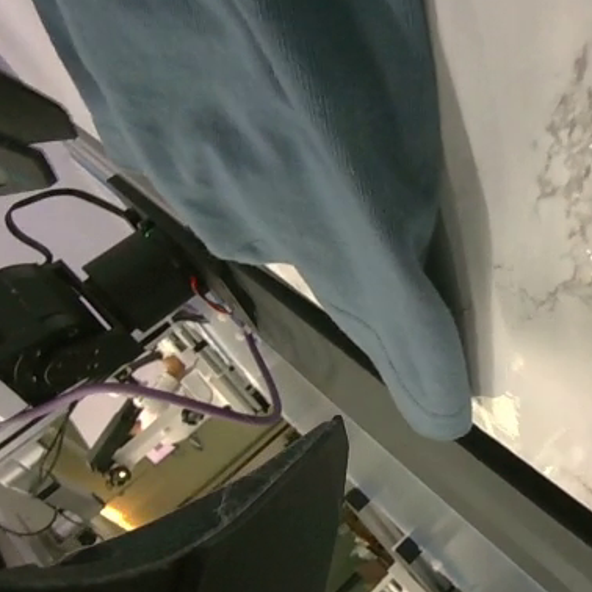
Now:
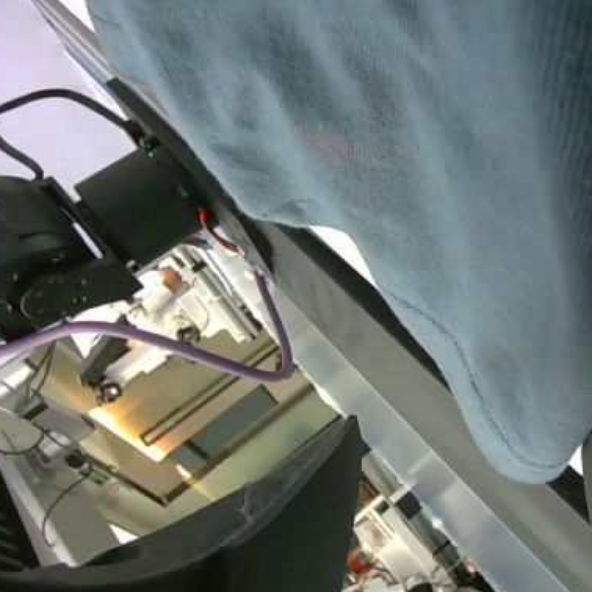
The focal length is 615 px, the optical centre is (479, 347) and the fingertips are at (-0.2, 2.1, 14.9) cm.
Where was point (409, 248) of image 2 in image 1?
[328, 259]
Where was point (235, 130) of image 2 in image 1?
[197, 187]
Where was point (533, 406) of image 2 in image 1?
[422, 361]
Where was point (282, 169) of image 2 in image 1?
[236, 216]
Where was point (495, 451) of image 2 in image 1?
[414, 415]
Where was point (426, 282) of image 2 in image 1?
[345, 286]
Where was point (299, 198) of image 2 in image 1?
[254, 238]
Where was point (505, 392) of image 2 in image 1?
[406, 359]
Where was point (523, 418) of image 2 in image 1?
[419, 375]
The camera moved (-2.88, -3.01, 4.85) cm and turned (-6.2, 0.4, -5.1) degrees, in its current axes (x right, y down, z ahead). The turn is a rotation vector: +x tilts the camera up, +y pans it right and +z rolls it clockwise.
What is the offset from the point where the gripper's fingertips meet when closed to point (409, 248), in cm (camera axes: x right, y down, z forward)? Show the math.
Same point in image 1: (328, 259)
Lens distortion: small
Corrected for the turn = (328, 259) rotated by (6.2, -0.4, 5.1) degrees = (332, 176)
Disparity in x = 332 − 409 = -77 px
Pixels from centre = 332 − 479 = -147 px
Depth = (focal length × move right − pixels from centre × move ahead) / disparity = (615 × (-2.88) − (-147) × 4.85) / (-77) = (-1771.2 − (-712.95)) / (-77) = -1058.25 / (-77) = 13.7 cm
Right of the camera = (x − centre x) × depth / focal length = (409 − 479) × 13.7 / 615 = -1.6 cm
Down from the camera = (y − centre y) × depth / focal length = (248 − 347) × 13.7 / 615 = -2.2 cm
Offset = (right, down, depth) − fingertips = (-1.6, -2.2, 13.7) − (-0.2, 2.1, 14.9) = (-1.4, -4.3, -1.2) cm
Between the fingers? no
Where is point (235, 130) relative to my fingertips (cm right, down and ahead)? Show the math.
Same point in image 1: (197, 187)
Lens distortion: small
Corrected for the turn = (197, 187) rotated by (6.2, -0.4, 5.1) degrees = (200, 87)
Disparity in y = 87 − 130 = -43 px
Pixels from centre = 87 − 347 = -260 px
Depth = (focal length × move down − pixels from centre × move ahead) / disparity = (615 × (-3.01) − (-260) × 4.85) / (-43) = (-1851.15 − (-1261)) / (-43) = -590.15 / (-43) = 13.7 cm
Right of the camera = (x − centre x) × depth / focal length = (235 − 479) × 13.7 / 615 = -5.4 cm
Down from the camera = (y − centre y) × depth / focal length = (130 − 347) × 13.7 / 615 = -4.8 cm
Offset = (right, down, depth) − fingertips = (-5.4, -4.8, 13.7) − (-0.2, 2.1, 14.9) = (-5.2, -6.9, -1.2) cm
Between the fingers? no
